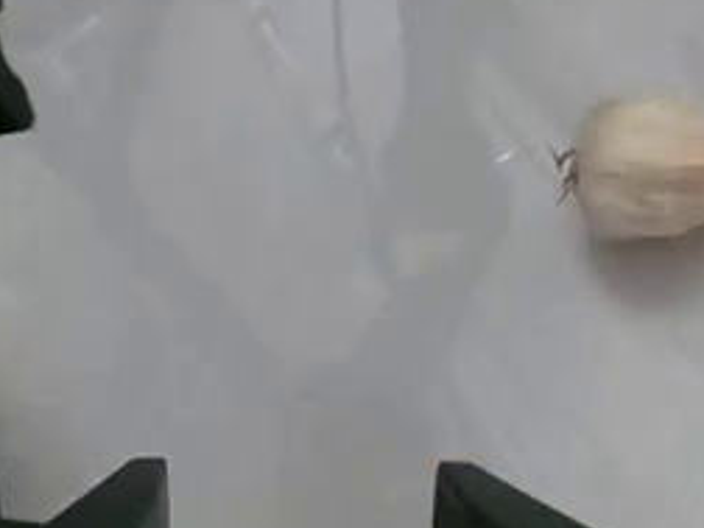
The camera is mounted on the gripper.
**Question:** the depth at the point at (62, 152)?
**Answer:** About 41.5cm.

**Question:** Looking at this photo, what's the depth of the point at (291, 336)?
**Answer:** About 31.1cm.

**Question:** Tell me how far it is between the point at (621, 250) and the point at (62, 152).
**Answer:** About 25.4cm.

